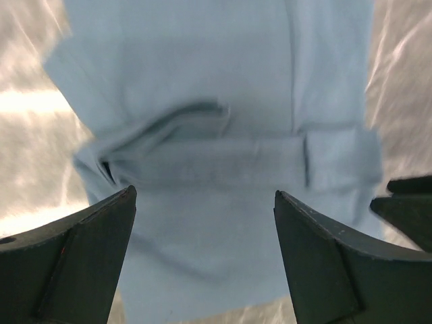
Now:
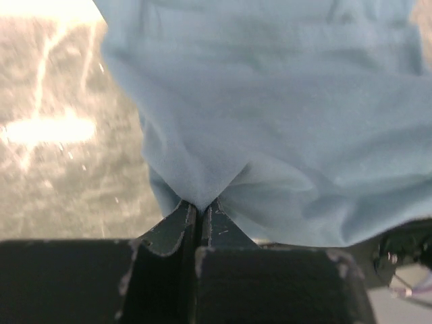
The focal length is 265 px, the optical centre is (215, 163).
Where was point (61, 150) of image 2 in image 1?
out of view
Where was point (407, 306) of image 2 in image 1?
out of view
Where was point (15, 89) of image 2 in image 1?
out of view
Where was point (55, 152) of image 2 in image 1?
out of view
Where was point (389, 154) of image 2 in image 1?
out of view
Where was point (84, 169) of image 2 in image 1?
out of view
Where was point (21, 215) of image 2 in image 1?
out of view
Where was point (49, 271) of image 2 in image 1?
on the gripper
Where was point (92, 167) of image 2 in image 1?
out of view
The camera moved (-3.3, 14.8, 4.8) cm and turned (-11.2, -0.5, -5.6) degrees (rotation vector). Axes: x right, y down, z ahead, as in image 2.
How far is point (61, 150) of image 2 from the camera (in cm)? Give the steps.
Same point in image 1: out of view, so can't triangulate
Depth ≈ 22.8 cm
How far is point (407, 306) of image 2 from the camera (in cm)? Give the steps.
Same point in image 1: out of view, so can't triangulate
Depth ≈ 49.9 cm
